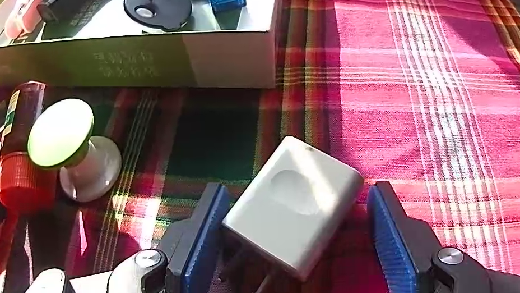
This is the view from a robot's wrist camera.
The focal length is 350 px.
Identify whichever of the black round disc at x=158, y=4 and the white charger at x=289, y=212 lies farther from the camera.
black round disc
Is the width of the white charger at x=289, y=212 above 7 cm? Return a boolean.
False
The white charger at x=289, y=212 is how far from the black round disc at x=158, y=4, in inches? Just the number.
5.5
